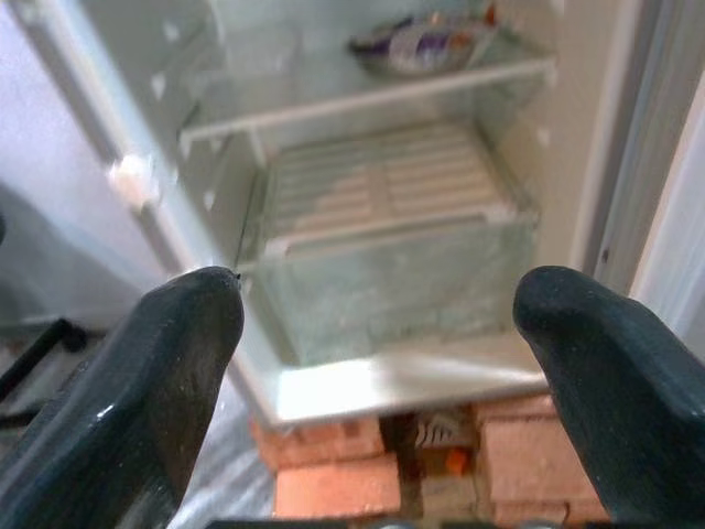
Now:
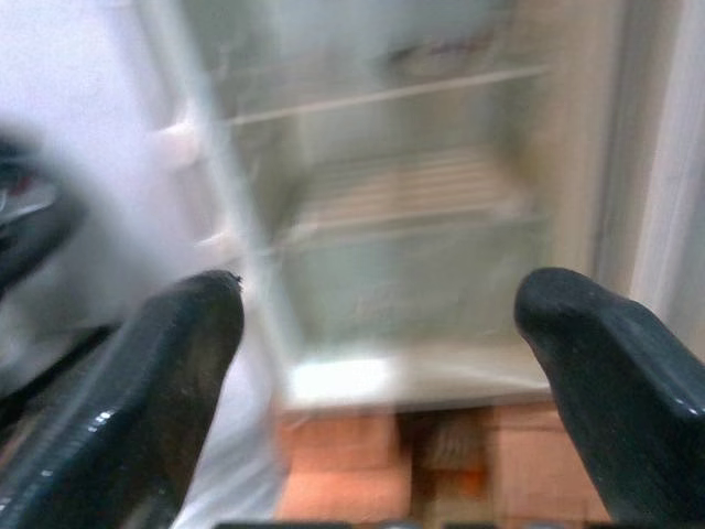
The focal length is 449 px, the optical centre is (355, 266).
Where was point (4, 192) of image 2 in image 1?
out of view
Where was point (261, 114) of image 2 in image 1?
[218, 132]
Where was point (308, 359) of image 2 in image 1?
[292, 367]
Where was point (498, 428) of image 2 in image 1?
[486, 423]
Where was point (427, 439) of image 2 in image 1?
[415, 424]
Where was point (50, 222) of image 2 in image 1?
out of view
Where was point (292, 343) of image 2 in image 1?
[274, 355]
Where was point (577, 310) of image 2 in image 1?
on the gripper
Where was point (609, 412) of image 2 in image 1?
on the gripper
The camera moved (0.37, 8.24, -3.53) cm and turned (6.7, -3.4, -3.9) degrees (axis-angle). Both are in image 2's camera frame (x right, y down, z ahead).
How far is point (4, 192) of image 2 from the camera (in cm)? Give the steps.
Same point in image 1: out of view, so can't triangulate
Depth by eye ≈ 83.0 cm
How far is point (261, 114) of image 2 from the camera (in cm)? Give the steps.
Same point in image 1: (218, 132)
Lens distortion: small
With the camera's turn undone = (218, 132) rotated by (-6.7, 3.4, 3.9) degrees = (257, 181)
Shift in y = 181 − 114 = 67 px
Pixels from centre = 181 − 266 = -85 px
Depth = (focal length × move down − pixels from centre × move ahead) / shift = (449 × 8.24 − (-85) × (-3.53)) / 67 = (3699.76 − 300.05) / 67 = 3399.71 / 67 = 50.7 cm
